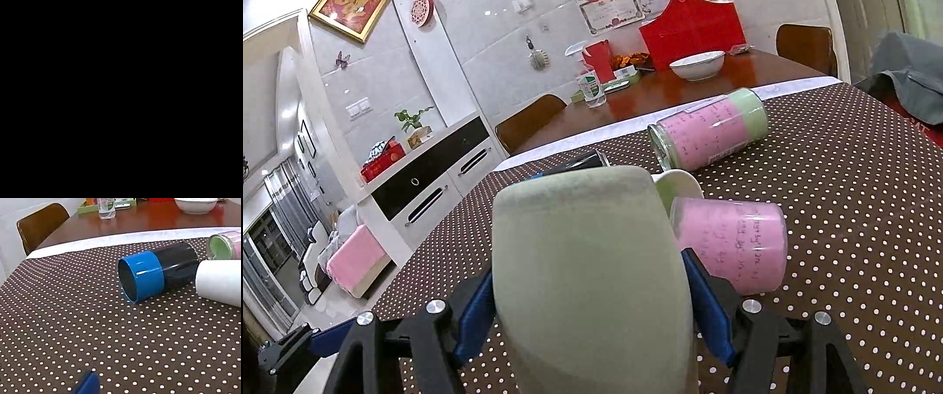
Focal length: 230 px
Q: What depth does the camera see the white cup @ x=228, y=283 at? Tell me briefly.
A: The camera is 10.2 in from the white cup @ x=228, y=283.
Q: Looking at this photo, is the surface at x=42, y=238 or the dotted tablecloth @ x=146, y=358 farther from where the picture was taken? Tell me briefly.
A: Looks like the surface at x=42, y=238.
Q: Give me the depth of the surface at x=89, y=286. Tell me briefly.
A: Estimated at 15.8 in.
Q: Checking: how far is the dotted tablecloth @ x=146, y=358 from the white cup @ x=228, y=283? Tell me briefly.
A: ~5.3 in
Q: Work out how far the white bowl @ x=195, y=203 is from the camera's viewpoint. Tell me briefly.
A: Roughly 29.5 in from the viewpoint.
